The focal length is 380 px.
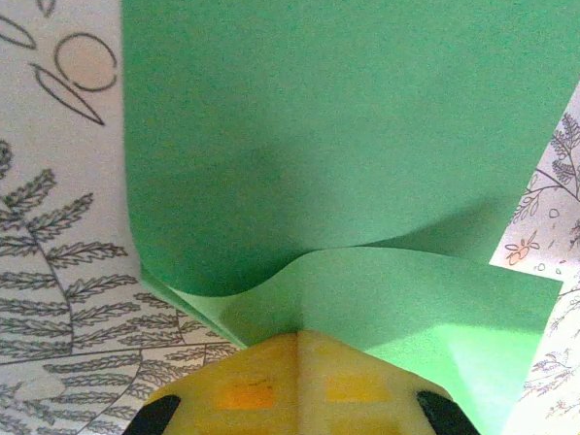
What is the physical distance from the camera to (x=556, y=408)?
223 millimetres

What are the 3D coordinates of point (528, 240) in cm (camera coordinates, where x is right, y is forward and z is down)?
(7.7, 12.1, 0.7)

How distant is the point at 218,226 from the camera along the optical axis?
0.068m

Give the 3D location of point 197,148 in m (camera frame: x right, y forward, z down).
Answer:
(-0.015, 0.061, -0.011)

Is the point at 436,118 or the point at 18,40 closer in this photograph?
the point at 18,40

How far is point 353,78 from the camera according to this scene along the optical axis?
6.7 centimetres

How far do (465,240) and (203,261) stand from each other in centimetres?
7.2

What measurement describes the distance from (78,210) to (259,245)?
3.2 cm

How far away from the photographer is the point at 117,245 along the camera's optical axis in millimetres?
63

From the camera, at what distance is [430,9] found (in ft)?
0.223

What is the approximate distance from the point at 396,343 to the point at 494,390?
28 millimetres

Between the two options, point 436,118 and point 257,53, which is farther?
point 436,118

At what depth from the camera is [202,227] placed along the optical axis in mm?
67

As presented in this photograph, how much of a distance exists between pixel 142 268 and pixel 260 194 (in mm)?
25

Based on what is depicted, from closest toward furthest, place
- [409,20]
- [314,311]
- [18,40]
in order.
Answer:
1. [18,40]
2. [409,20]
3. [314,311]

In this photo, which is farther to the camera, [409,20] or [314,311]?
[314,311]

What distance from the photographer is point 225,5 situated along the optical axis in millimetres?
53

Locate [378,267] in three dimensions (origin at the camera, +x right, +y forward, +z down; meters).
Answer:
(0.021, 0.089, 0.012)

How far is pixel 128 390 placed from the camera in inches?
3.06

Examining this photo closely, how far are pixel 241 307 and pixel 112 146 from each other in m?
0.040

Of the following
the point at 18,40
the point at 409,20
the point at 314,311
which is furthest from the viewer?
the point at 314,311

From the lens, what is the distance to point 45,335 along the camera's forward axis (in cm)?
6.4
